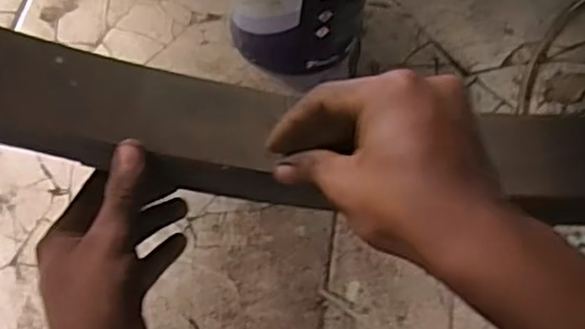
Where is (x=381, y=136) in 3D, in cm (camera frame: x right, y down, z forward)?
(4.3, -1.3, 33.8)

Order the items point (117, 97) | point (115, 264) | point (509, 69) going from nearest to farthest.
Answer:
point (115, 264)
point (117, 97)
point (509, 69)

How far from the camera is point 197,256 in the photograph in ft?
2.12

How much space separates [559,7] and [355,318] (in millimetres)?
453

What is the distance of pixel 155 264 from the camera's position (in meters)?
0.43

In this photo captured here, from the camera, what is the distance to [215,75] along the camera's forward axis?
75.2cm

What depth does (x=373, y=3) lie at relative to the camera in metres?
0.82

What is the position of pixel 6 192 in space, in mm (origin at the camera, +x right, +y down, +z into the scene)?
(-293, 29, 662)

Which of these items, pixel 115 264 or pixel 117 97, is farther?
pixel 117 97

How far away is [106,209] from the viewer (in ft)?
1.21

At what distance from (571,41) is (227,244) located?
0.46 metres

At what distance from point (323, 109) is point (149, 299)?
328 millimetres

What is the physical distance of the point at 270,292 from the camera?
636mm

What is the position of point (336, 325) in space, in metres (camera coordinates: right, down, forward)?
(0.038, 0.149, 0.626)

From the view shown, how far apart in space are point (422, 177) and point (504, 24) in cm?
54.5

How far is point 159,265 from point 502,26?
0.55 meters

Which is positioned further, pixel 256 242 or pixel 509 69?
pixel 509 69

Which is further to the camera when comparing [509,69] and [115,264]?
[509,69]

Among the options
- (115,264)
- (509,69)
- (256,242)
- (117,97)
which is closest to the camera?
(115,264)

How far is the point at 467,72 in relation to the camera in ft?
2.56

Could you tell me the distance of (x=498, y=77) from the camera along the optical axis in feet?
2.55

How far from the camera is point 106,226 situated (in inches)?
14.11

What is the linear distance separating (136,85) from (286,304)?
0.30m
